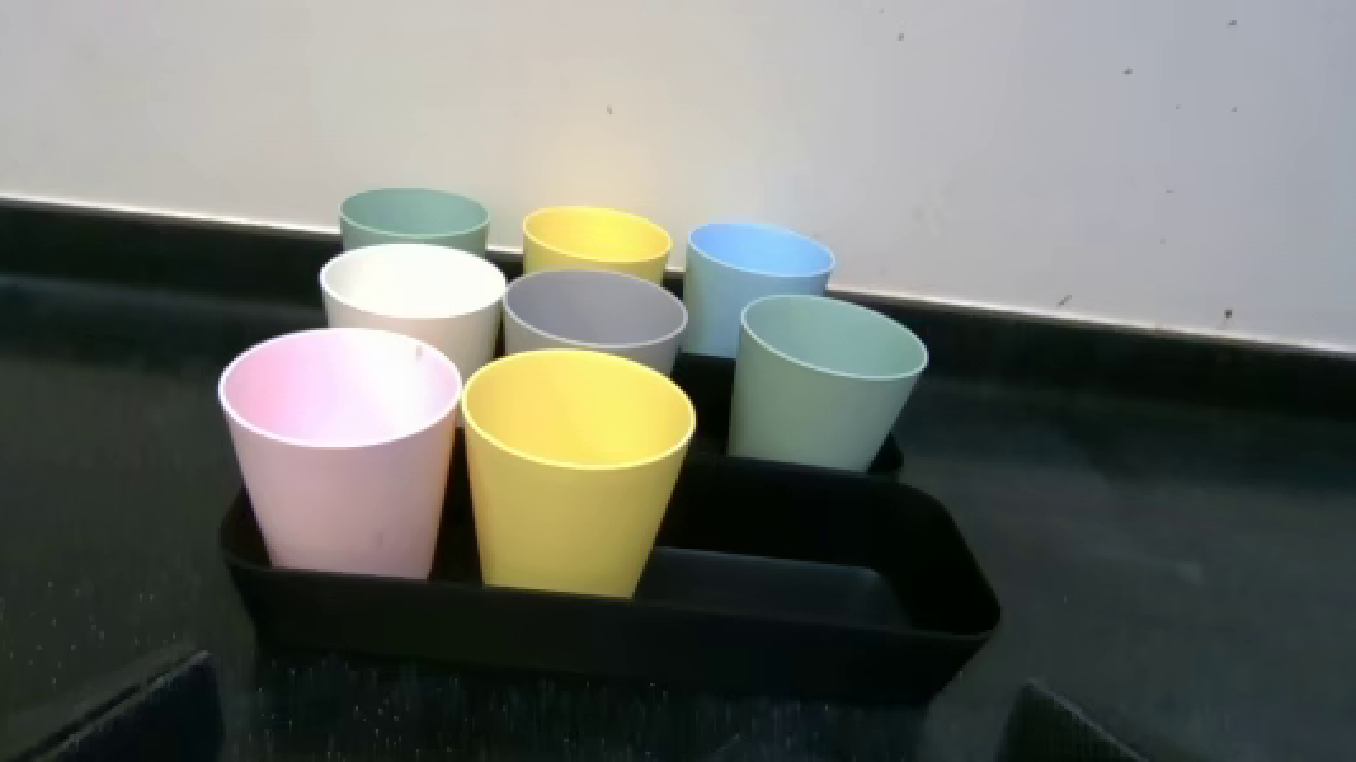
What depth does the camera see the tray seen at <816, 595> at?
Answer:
Roughly 33.5 cm
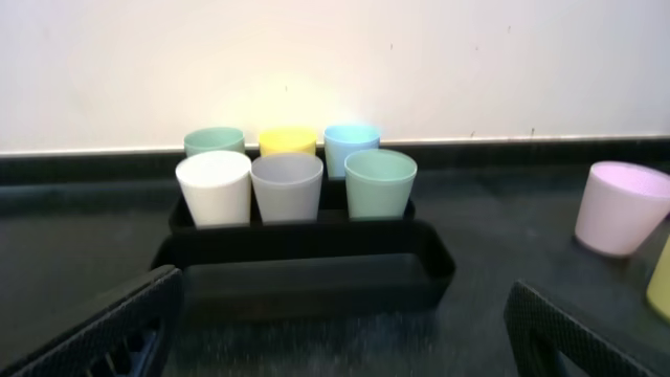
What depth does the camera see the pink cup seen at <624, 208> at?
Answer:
Roughly 33.7 cm
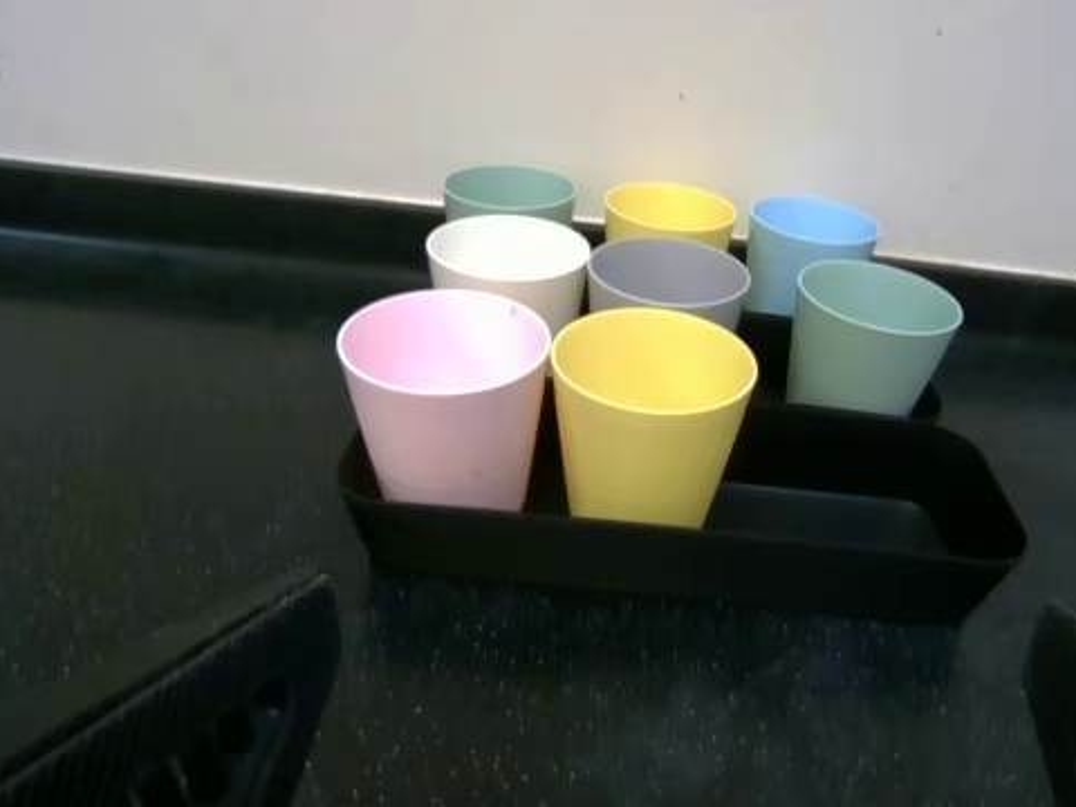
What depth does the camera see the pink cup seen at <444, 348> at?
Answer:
Roughly 28.7 cm
